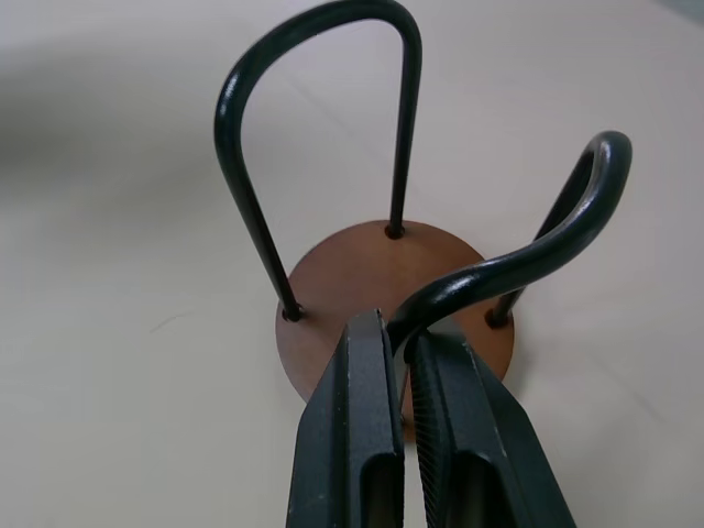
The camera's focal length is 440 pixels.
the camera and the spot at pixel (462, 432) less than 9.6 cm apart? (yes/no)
Yes

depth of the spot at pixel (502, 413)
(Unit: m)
0.066 m

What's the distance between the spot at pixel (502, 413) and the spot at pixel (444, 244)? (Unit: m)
0.144 m

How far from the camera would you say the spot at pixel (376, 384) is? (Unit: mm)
67 mm

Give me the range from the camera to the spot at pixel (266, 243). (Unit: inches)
5.0 in

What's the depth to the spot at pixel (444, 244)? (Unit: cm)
20.5 cm

